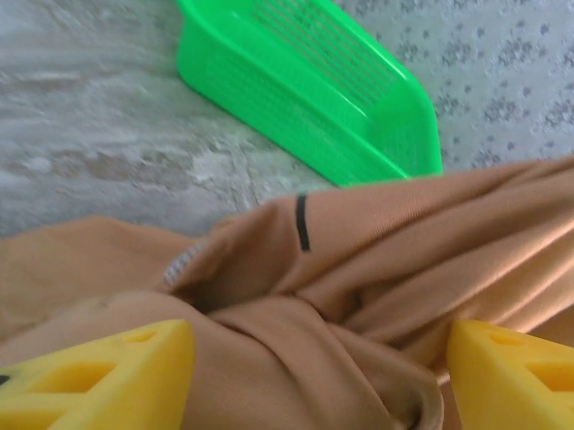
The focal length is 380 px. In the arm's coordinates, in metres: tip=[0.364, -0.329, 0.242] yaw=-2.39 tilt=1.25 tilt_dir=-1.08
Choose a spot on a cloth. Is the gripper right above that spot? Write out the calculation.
Cloth: pixel (322, 299)
Going straight down, the gripper lands at: (303, 349)
Offset right in the picture ≈ 0.002 m
Offset up in the picture ≈ 0.012 m
Picture right, in the arm's axes = (cos(yaw), sin(yaw)) = (cos(-2.39), sin(-2.39)) = (-0.731, -0.683)
Picture up, in the arm's axes = (-sin(yaw), cos(yaw)) = (0.683, -0.731)
Move = offset right · picture right + offset up · picture up = 0.002 · (-0.731, -0.683) + 0.012 · (0.683, -0.731) = (0.007, -0.010) m
Target = tip + move = (0.364, -0.329) + (0.007, -0.010) = (0.371, -0.339) m
Distance to move = √(0.007² + (-0.010)²) = 0.012 m
Lined up (within 0.02 m)? 0.012 < 0.02, so yes
